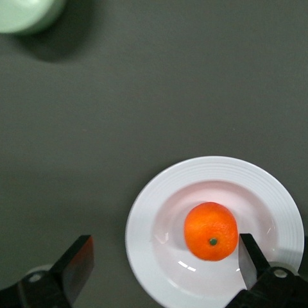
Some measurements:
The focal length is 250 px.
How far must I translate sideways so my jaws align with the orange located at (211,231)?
right: 0.042 m

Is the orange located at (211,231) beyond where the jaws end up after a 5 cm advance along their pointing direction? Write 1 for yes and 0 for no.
1

